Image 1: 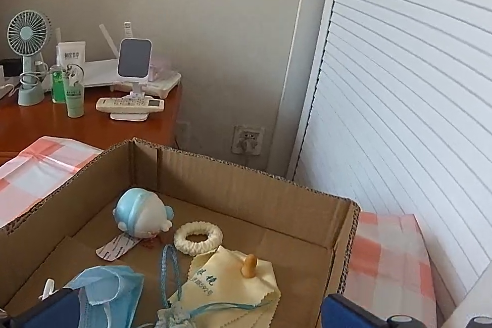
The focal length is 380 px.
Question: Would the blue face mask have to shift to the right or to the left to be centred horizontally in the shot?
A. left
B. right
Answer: B

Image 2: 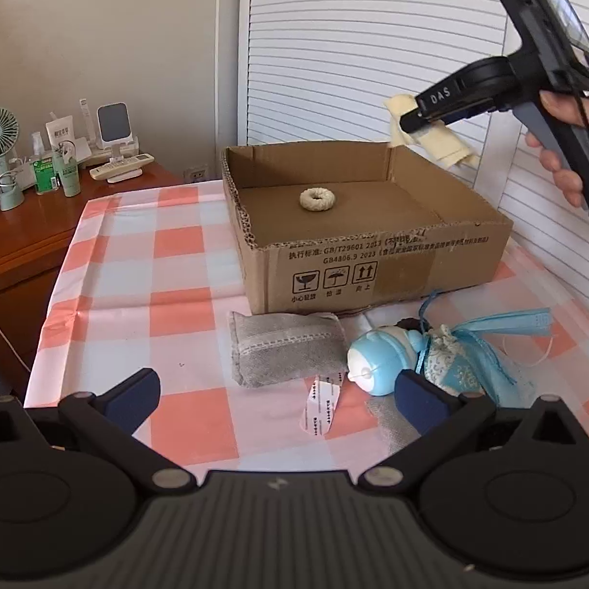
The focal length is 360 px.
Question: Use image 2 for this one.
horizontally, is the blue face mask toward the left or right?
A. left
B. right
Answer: B

